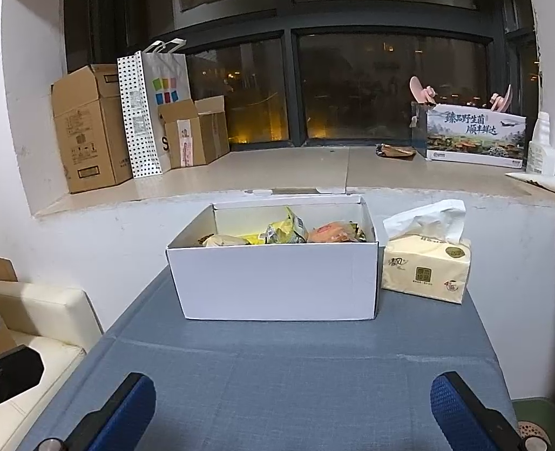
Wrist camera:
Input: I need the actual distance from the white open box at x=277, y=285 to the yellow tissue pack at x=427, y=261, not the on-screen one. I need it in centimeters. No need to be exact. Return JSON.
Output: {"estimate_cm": 22}
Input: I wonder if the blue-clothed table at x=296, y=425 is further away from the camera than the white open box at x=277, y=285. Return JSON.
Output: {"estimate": false}
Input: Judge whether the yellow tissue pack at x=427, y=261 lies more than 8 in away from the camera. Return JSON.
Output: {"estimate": true}
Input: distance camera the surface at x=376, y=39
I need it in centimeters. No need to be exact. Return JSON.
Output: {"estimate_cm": 96}
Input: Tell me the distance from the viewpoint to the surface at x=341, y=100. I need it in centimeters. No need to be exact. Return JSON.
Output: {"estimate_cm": 107}
